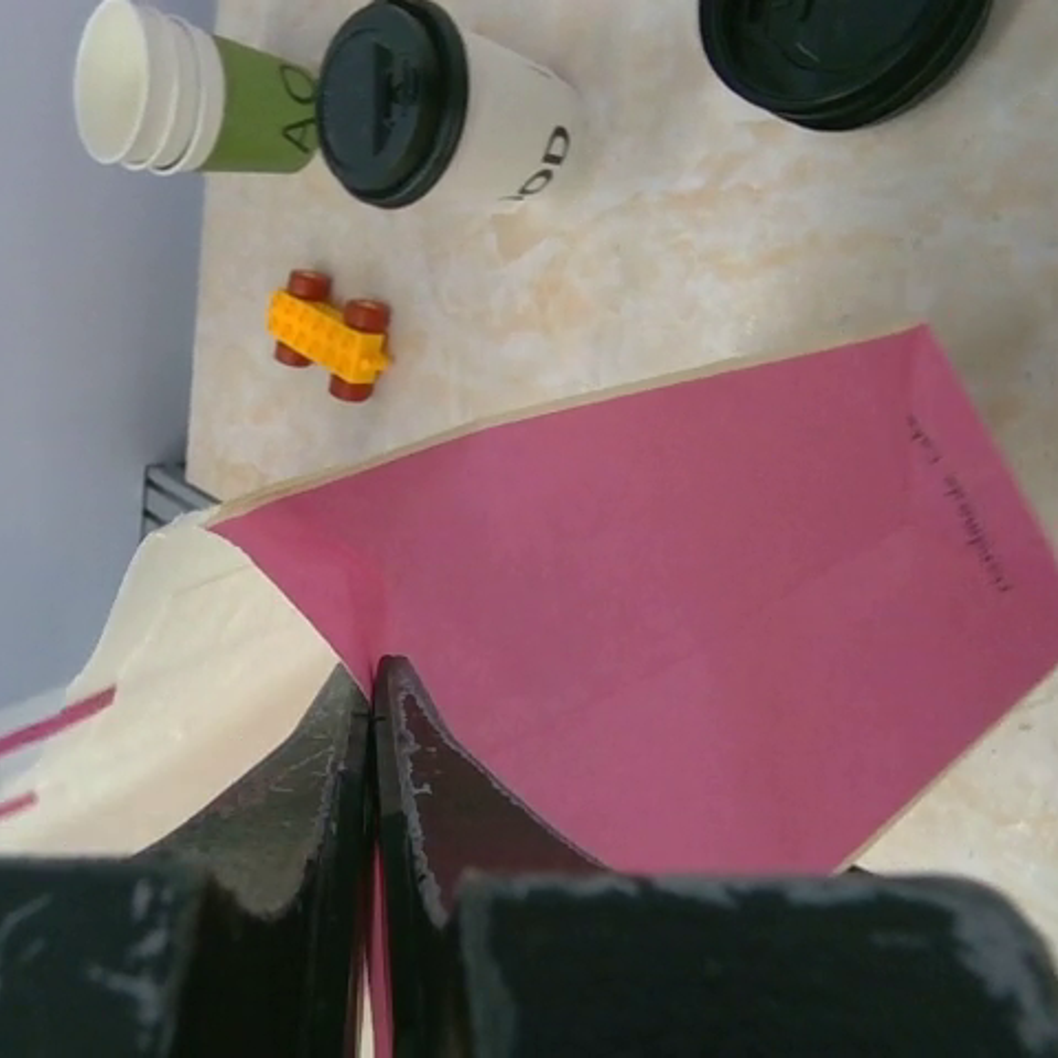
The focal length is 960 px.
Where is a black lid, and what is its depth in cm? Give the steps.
Pixel: (832, 60)
Endpoints: (713, 65), (959, 65)
Size in the image = 959 − 713 = 246 px
True size ≈ 8.6 cm
Depth = focal length × true size / size in the image = 960 × 8.6 / 246 = 33.6 cm
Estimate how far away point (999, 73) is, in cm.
34.7
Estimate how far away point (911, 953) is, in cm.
3.1
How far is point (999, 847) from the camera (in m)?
0.38
